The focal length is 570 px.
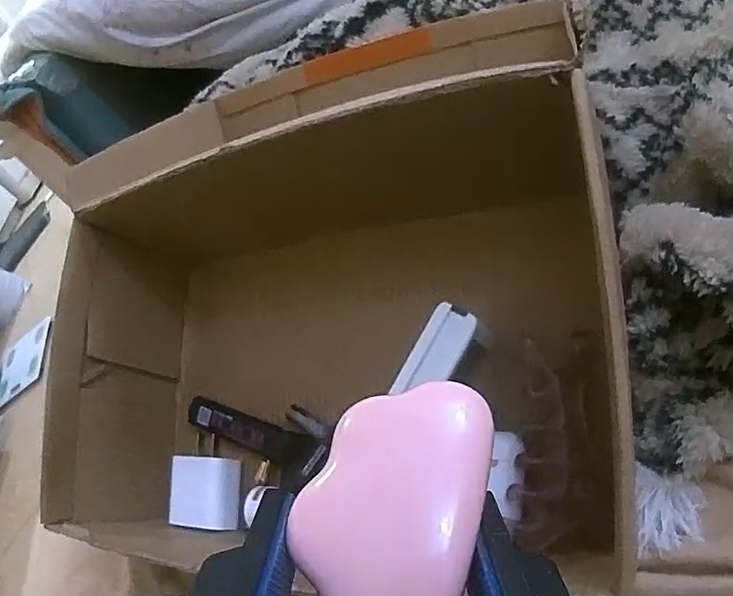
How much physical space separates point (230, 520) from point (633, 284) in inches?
9.79

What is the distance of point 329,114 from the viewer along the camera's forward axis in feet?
0.761

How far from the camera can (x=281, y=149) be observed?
10.04 inches

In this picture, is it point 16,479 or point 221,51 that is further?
point 16,479

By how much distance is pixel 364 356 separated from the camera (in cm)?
30.8

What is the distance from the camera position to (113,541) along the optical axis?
0.775 ft

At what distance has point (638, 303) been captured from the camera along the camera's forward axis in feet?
0.749

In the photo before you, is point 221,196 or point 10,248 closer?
point 221,196

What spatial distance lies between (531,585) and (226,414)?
0.271 m

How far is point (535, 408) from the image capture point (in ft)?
0.823

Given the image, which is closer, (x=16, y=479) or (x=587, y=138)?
(x=587, y=138)

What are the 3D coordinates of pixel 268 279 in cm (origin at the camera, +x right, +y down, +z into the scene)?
(-6.3, -1.2, 35.7)

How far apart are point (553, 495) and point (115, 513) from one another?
24.8 centimetres

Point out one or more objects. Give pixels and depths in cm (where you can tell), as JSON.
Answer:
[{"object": "cardboard box", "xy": [605, 316]}, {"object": "pink case", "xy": [394, 517], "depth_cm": 9.8}]

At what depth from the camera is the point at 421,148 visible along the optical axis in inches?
9.89

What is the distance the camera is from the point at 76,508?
27.3 centimetres

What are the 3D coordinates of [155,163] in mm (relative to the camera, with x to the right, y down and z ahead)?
(-151, -99, 380)

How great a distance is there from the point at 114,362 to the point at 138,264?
68mm
